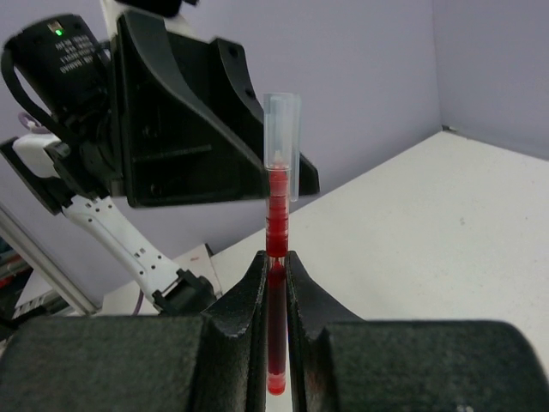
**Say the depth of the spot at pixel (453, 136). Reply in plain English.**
Maybe 87 cm.

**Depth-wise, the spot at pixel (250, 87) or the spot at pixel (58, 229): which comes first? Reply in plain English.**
That's the spot at pixel (250, 87).

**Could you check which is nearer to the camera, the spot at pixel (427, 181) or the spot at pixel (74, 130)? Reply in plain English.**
It looks like the spot at pixel (74, 130) is nearer.

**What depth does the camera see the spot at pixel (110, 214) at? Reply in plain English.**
The spot at pixel (110, 214) sits about 51 cm away.

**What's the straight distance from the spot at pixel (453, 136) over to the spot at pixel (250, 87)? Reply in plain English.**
It comes to 83 cm.

